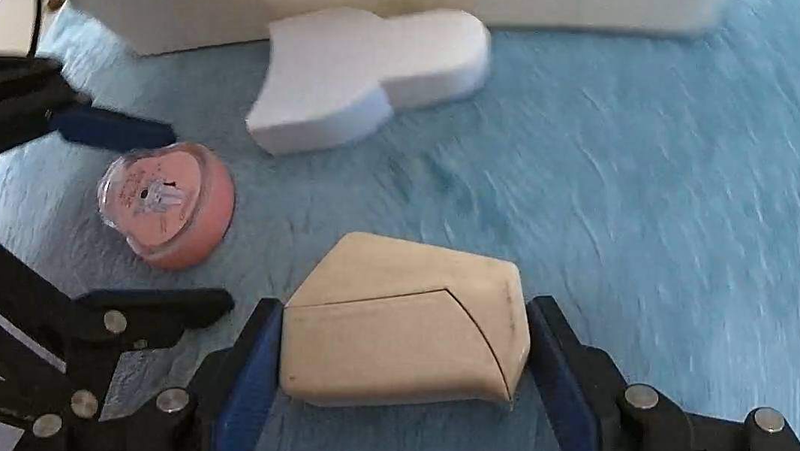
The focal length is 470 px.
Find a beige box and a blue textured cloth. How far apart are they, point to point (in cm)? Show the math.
Beige box: at (402, 331), depth ≈ 10.1 cm
Blue textured cloth: at (739, 182), depth ≈ 11.5 cm
Difference in the image plane ≈ 10.7 cm
Depth difference = 11.5 - 10.1 = 1.4 cm
Total distance = √(difference in the image plane² + depth difference²) = √(10.7² + 1.4²) = 10.8 cm
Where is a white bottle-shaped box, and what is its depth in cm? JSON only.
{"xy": [373, 83], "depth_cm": 15.0}
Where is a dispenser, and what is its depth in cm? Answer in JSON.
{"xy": [170, 203], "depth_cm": 14.6}
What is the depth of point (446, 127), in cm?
15.1
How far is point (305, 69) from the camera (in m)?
0.155
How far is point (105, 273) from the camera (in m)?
0.166
